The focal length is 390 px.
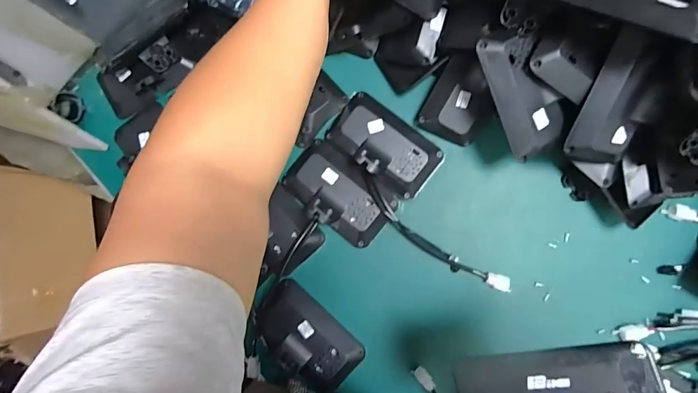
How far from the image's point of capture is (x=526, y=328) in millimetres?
555

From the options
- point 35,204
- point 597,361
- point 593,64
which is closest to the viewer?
point 597,361

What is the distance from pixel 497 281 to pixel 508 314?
5.1cm

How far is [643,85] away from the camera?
42.3cm

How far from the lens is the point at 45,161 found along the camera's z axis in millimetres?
831

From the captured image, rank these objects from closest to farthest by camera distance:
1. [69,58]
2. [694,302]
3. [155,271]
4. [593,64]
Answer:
[155,271] < [593,64] < [694,302] < [69,58]

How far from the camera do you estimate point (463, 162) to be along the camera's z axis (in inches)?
22.56

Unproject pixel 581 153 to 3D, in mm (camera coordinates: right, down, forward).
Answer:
(278, -52, 469)

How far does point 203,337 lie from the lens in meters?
0.21

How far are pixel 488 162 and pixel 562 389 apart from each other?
1.074 ft

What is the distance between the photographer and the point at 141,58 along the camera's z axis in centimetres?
58.3

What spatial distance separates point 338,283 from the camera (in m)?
0.58

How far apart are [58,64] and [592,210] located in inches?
31.99

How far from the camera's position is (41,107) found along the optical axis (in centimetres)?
50.7

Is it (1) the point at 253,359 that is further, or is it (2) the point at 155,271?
(1) the point at 253,359

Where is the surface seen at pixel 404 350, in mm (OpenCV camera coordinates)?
(81, 227, 578)

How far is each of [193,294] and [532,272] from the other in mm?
492

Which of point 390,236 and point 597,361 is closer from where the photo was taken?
point 597,361

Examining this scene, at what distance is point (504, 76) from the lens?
447mm

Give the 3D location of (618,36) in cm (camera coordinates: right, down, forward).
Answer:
(27.9, -16.6, 40.5)

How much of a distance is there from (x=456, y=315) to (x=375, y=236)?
165 mm

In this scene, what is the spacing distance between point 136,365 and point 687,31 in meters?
0.47

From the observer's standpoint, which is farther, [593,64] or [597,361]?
[593,64]
